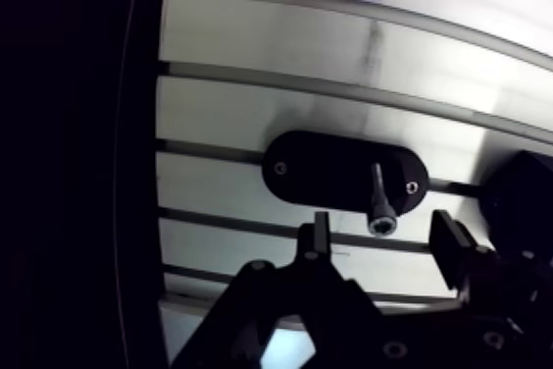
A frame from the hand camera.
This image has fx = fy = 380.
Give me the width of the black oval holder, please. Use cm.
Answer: 4.3 centimetres.
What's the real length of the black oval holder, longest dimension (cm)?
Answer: 10.5 centimetres.
